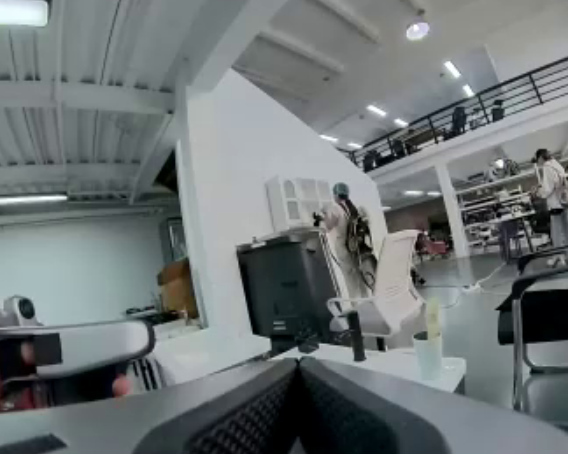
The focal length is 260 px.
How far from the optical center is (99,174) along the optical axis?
332.5 cm

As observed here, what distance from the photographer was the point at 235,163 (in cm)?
305.1

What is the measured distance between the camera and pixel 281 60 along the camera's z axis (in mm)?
5909

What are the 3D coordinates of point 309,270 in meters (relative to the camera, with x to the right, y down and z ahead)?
(0.164, 0.285, 1.699)

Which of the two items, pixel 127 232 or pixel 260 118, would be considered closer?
pixel 260 118

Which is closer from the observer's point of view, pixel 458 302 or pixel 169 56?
pixel 169 56

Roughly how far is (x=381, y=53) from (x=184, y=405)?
8.129m

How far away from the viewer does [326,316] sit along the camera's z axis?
1.663 m

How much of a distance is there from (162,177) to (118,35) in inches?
92.84

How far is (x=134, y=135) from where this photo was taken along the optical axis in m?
2.854

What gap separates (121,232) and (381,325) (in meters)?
4.384

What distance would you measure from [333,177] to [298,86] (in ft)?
14.122

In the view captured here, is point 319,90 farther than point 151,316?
Yes

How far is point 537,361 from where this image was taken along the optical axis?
97.4cm

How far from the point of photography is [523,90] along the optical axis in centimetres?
390.0

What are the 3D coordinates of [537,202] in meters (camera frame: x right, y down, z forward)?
(4.355, -0.457, 3.454)

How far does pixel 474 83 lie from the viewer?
5782 mm

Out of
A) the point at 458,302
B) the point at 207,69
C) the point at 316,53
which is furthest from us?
the point at 316,53

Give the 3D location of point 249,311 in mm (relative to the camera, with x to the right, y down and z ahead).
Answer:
(-256, 619, 1901)

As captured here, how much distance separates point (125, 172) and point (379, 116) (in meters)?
7.364

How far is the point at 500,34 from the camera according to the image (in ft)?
13.046

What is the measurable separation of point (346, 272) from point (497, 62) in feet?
19.619

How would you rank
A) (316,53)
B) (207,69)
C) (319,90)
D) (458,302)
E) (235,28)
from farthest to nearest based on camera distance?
(319,90)
(316,53)
(458,302)
(207,69)
(235,28)
